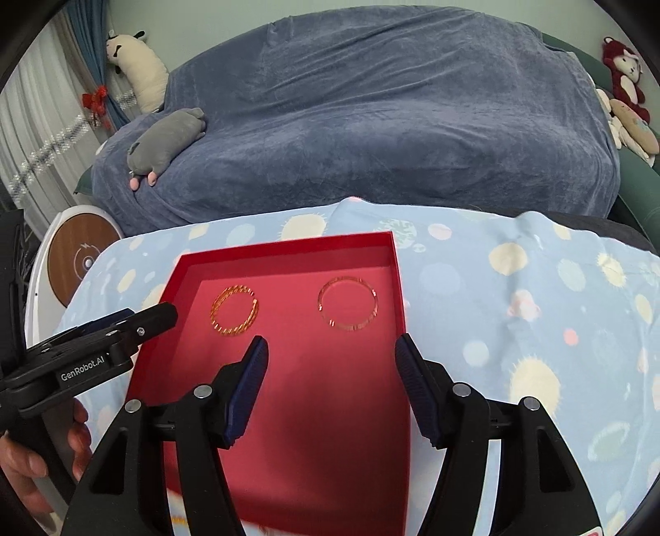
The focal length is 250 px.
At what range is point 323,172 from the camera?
691 millimetres

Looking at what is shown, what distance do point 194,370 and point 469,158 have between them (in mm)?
775

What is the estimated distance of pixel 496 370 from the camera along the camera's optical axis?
0.17 metres

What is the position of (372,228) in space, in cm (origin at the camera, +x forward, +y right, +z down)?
(30.4, 5.0, -6.0)

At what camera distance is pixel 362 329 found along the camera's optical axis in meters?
0.22

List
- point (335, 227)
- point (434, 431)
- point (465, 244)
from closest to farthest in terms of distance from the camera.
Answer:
point (434, 431)
point (465, 244)
point (335, 227)

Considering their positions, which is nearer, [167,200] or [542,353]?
[542,353]

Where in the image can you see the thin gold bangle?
(349,327)

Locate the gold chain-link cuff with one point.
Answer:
[213, 311]

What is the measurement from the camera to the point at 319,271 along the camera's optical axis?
0.893ft

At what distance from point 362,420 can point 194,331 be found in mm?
201

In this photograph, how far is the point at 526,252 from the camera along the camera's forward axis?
22.1 centimetres

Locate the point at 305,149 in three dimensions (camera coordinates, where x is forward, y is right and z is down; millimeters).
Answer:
(675, -76, -372)

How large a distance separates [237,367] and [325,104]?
101.9cm

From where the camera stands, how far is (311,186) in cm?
72.5

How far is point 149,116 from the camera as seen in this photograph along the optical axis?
0.96m

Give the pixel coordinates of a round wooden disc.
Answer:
(78, 259)

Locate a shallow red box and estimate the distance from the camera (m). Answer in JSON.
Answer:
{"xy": [288, 246], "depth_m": 0.248}

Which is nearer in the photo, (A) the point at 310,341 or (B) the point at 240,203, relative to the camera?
(A) the point at 310,341

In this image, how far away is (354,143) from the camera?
0.64m

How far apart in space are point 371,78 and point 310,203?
23.07 inches
